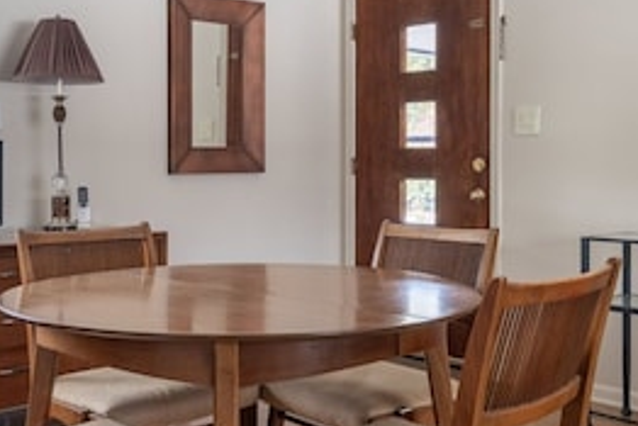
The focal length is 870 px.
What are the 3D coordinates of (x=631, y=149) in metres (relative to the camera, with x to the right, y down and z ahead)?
(1.29, -0.27, 3.66)

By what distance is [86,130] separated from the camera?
3.68m

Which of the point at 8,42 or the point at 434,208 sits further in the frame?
the point at 434,208

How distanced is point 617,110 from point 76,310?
270cm

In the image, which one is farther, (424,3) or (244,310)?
(424,3)

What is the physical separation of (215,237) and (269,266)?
1.75 meters

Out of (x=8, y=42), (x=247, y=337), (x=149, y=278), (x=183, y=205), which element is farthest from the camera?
(x=183, y=205)

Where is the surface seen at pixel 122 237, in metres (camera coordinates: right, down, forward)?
(-0.59, 0.07, 2.58)

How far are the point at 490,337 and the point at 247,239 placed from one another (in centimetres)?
306

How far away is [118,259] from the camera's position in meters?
2.56

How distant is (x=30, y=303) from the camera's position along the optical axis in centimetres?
180

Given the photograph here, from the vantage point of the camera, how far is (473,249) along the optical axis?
2.53m

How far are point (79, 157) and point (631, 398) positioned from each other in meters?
2.54

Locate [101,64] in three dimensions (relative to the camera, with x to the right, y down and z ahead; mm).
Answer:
(-957, -651, 3710)

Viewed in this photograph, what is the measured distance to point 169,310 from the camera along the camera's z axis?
1.75m

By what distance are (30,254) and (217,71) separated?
2.01 metres

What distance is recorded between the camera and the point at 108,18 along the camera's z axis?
3732 mm

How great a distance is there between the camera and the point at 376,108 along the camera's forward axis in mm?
4538

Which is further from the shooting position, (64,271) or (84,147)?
(84,147)

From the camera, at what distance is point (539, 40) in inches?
153

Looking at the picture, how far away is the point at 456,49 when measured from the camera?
4.16 m

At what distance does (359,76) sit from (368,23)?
0.29m

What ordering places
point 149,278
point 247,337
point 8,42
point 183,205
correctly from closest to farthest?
point 247,337, point 149,278, point 8,42, point 183,205
